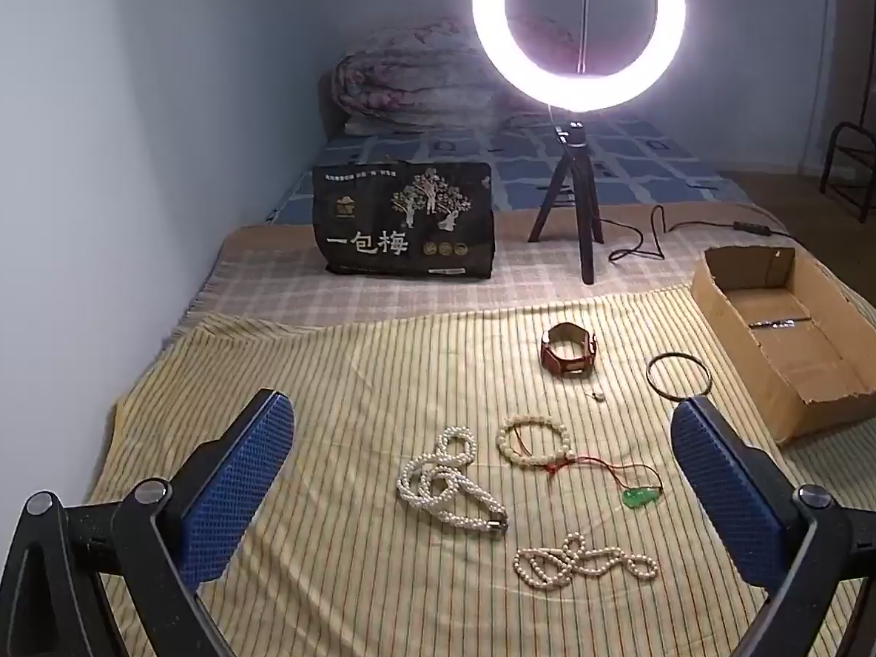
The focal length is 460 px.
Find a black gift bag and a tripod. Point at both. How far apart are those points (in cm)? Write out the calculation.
Black gift bag: pixel (380, 218), depth ≈ 57.5 cm
Tripod: pixel (573, 161), depth ≈ 56.3 cm
Offset across the image ≈ 25.7 cm
Depth offset = 57.5 - 56.3 = 1.2 cm
Total distance = sqrt(offset across the image^2 + depth offset^2) = sqrt(25.7^2 + 1.2^2) = 25.7 cm
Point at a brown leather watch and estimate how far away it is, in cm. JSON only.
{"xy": [565, 331], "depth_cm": 48.4}
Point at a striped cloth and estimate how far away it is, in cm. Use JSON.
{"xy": [343, 595], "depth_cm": 25.1}
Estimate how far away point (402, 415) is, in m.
0.401
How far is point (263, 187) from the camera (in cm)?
82.8
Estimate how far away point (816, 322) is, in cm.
46.4
